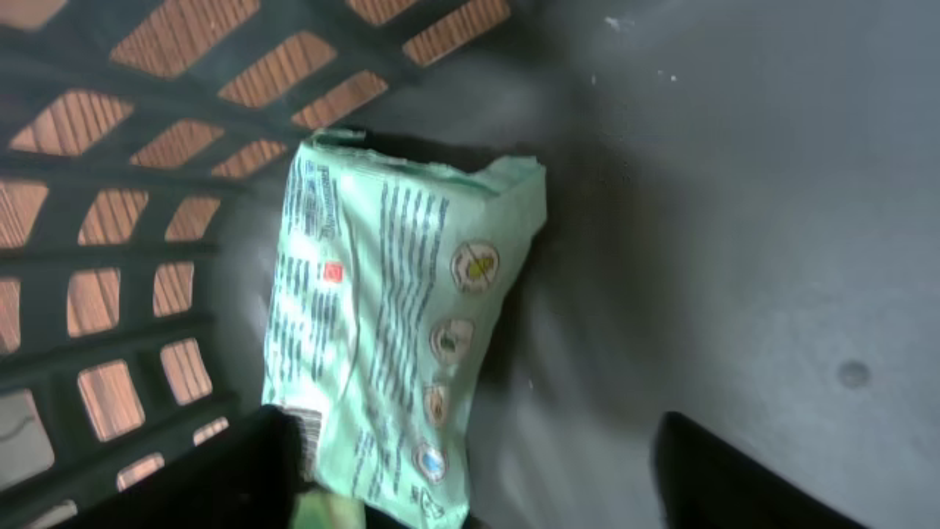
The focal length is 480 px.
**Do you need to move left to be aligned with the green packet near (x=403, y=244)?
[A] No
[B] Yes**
[B]

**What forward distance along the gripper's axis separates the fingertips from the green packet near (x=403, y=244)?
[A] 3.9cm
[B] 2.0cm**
[A]

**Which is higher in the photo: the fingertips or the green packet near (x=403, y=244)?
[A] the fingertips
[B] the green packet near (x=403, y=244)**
[B]

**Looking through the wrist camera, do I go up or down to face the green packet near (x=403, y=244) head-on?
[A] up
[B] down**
[A]

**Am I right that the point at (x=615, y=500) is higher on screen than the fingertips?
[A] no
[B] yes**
[A]

